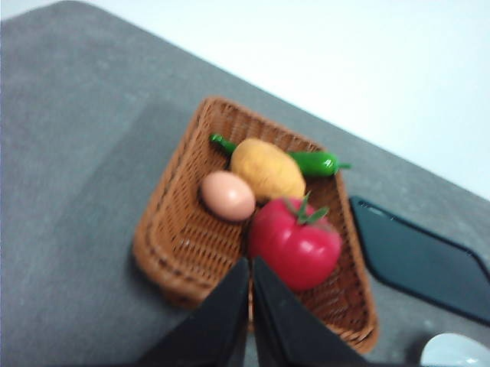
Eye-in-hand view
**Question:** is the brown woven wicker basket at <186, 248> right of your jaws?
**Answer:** no

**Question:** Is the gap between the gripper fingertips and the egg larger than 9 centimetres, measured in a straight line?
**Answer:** yes

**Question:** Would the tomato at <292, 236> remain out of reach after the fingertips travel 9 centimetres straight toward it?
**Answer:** yes

